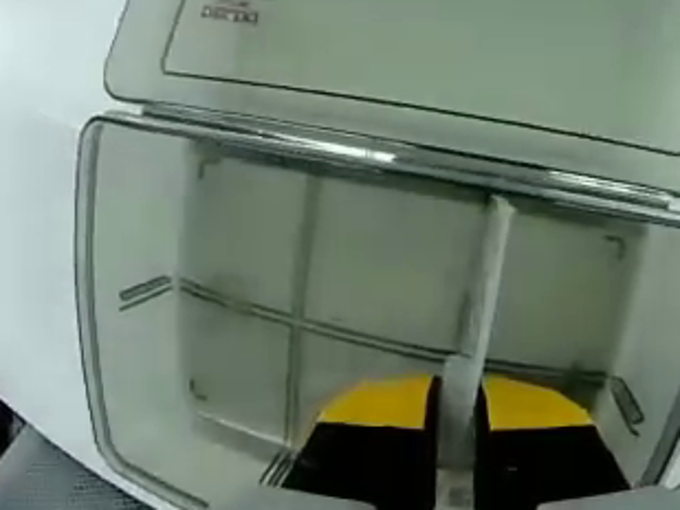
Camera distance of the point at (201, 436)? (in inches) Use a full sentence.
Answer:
From where the picture was taken, the point at (201, 436) is about 7 inches away.
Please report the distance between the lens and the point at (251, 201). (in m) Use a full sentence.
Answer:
The point at (251, 201) lies at roughly 0.15 meters from the camera.
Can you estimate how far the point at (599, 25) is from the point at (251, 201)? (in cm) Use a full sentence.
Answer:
A straight line from the point at (251, 201) to the point at (599, 25) would be 12 centimeters long.
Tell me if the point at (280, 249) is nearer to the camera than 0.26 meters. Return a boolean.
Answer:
true
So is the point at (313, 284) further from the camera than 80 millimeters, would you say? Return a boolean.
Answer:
true
